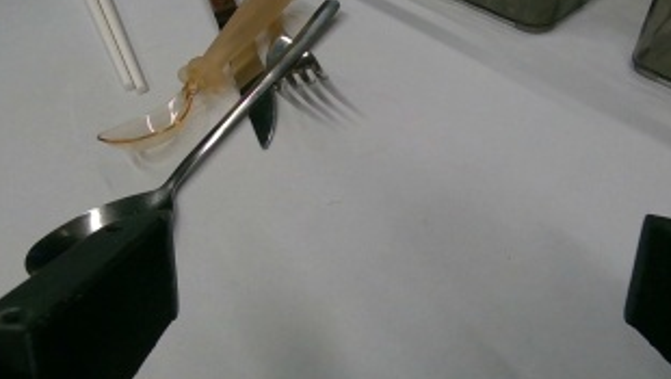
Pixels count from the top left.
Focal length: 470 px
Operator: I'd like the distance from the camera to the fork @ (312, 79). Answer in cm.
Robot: 21 centimetres
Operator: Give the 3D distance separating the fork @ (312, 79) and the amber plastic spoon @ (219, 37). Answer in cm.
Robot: 5 centimetres
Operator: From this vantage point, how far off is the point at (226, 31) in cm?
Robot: 23 centimetres
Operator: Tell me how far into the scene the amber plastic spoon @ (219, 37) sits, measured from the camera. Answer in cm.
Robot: 22 centimetres
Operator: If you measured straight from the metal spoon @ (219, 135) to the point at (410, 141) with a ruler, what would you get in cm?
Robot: 8 centimetres
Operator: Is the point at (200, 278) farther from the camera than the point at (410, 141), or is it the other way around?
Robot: the point at (410, 141)
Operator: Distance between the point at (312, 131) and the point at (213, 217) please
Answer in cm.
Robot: 5 centimetres
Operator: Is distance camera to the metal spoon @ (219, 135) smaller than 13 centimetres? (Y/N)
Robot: N
